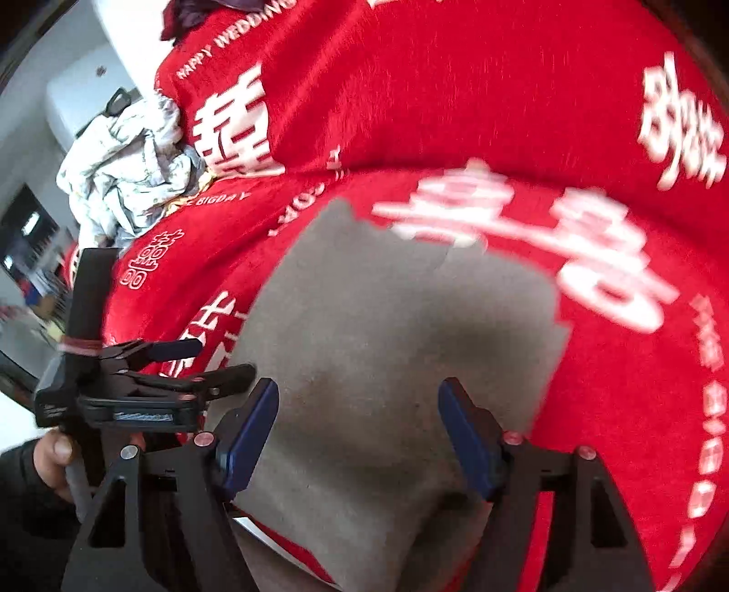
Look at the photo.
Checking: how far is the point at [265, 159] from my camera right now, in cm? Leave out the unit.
56.1
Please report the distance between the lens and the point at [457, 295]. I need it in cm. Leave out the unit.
18.7
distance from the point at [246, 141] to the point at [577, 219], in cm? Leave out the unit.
67.5
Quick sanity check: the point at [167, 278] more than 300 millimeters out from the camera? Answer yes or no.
Yes.
